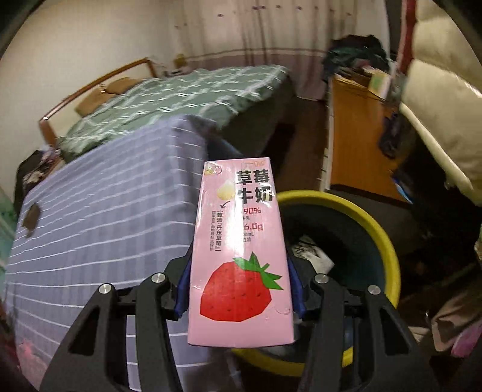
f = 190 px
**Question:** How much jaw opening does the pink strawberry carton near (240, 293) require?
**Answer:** ~4.7 centimetres

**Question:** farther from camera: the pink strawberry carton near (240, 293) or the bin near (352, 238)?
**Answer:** the bin

